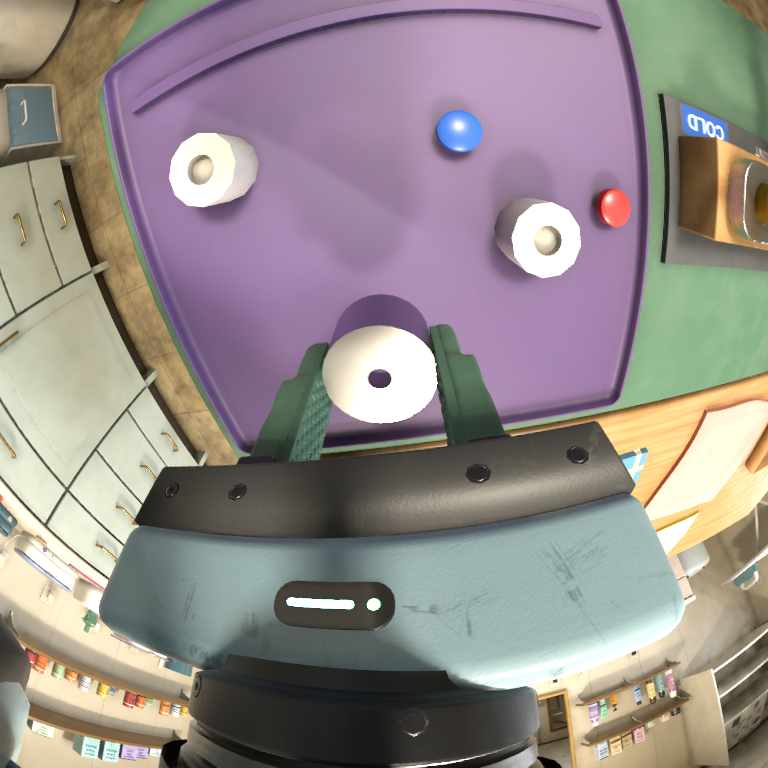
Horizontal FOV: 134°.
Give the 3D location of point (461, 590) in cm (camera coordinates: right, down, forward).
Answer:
(1.1, 3.0, 4.0)

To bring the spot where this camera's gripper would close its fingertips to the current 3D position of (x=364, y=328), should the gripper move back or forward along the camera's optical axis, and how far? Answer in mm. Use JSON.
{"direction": "back", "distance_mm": 32}

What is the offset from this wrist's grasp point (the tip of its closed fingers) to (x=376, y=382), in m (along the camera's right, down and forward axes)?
(-0.003, 0.014, 0.013)

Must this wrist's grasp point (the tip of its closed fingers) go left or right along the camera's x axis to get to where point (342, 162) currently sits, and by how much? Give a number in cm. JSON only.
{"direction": "left", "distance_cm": 2.2}

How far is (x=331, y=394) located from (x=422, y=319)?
0.174 ft

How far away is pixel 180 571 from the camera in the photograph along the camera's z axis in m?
0.047

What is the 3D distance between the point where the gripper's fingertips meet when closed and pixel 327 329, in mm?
76

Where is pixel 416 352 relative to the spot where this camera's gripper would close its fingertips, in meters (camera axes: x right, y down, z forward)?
(0.014, 0.003, -0.027)

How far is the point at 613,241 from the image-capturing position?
0.169 meters

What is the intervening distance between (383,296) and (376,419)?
0.056 m

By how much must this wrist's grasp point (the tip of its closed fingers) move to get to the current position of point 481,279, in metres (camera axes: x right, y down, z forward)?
(0.062, -0.051, 0.040)

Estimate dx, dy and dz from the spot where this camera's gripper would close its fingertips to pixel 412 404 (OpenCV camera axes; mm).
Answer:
(13, 23, -12)

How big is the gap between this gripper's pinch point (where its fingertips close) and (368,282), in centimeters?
6.5

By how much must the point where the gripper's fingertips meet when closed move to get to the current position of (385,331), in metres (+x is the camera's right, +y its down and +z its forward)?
(0.002, -0.005, -0.031)

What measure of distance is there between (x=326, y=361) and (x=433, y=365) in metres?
0.042

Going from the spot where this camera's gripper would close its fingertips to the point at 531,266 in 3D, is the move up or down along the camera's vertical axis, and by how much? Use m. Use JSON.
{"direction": "up", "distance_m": 0.048}

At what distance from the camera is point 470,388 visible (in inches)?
3.96

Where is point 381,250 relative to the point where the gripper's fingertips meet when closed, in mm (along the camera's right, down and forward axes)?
(0, -64, 32)

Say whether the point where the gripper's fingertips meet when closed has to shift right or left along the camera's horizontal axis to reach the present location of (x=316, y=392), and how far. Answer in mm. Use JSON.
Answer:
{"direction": "left", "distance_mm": 24}

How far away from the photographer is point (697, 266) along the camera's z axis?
0.170 meters
